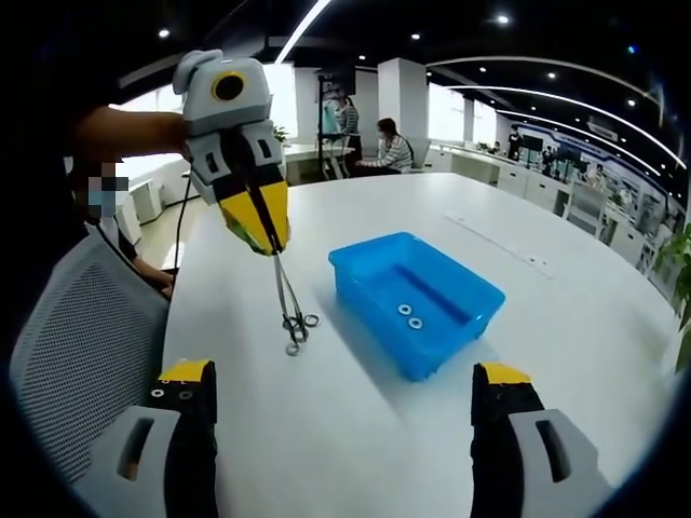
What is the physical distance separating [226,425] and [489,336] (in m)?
0.277

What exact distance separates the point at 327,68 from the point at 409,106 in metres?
2.715

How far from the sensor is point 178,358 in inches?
7.25

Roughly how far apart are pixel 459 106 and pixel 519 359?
243.95 inches

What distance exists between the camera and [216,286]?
0.293 meters

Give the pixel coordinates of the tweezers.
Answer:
(283, 289)

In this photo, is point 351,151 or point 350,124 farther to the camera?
point 351,151

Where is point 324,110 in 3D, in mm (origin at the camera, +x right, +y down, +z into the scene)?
(-191, -1335, 1652)

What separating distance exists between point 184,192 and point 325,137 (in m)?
3.264

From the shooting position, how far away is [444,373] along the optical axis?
181 millimetres

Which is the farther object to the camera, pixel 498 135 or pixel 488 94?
pixel 498 135

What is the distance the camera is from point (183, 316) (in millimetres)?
238

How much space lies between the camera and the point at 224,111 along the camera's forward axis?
0.136 m

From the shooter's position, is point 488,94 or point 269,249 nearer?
point 269,249

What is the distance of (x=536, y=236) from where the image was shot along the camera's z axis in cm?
43.1

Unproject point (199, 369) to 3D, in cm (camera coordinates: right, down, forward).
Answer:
(-7.2, 5.1, 8.6)

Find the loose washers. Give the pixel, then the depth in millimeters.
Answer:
(300, 328), 234 millimeters

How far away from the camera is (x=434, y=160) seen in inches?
115.37

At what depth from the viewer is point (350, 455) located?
12.4 centimetres
